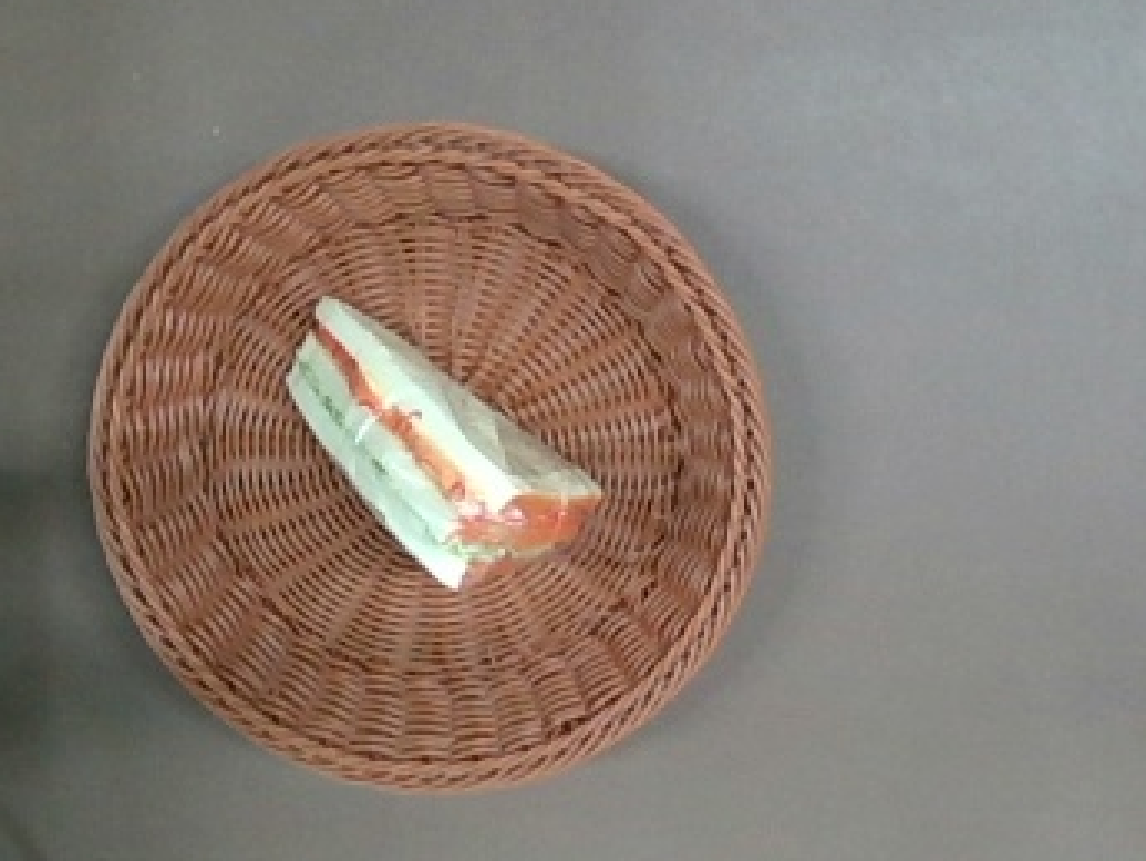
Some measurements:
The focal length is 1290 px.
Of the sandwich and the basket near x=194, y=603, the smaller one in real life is the sandwich.
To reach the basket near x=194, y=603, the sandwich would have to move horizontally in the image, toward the left.
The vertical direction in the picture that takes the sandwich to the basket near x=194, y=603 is down.
